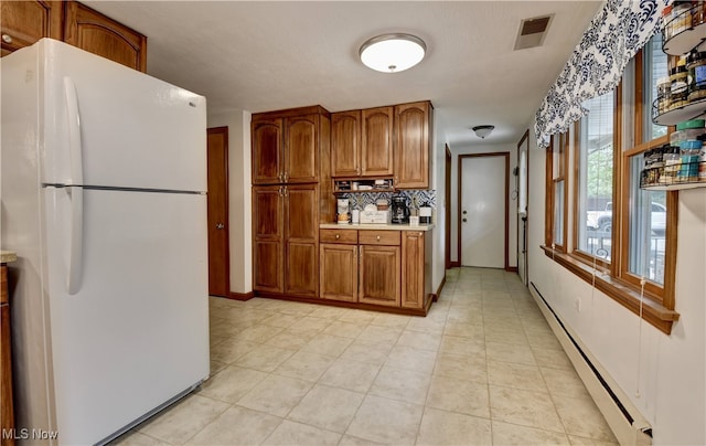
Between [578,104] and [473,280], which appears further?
[473,280]

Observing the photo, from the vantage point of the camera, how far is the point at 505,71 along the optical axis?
2.58 metres

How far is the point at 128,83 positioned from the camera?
1.49 m

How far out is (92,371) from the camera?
1.37m

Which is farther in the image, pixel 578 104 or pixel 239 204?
pixel 239 204

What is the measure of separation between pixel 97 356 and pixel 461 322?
2775 millimetres

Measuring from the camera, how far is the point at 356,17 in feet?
6.09

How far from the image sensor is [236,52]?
228 cm

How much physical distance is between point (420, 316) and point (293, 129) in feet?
8.23

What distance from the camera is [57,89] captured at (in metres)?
1.26

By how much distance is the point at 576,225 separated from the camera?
2639 mm

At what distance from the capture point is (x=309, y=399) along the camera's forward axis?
1861mm

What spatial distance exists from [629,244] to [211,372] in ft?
8.68

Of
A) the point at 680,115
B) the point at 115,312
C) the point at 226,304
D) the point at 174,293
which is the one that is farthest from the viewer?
the point at 226,304

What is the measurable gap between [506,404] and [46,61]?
270 cm

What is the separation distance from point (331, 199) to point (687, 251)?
3.16m

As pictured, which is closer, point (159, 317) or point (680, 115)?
point (680, 115)

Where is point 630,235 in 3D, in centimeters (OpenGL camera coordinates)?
(148, -7, -170)

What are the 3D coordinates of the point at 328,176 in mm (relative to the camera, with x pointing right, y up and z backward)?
(-297, 561, -3811)

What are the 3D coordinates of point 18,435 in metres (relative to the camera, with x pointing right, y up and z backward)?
(-1.48, -0.94, -1.41)

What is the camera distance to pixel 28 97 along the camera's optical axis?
129cm

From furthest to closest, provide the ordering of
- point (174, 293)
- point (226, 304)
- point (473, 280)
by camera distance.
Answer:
point (473, 280) → point (226, 304) → point (174, 293)

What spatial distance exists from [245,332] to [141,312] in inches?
54.4
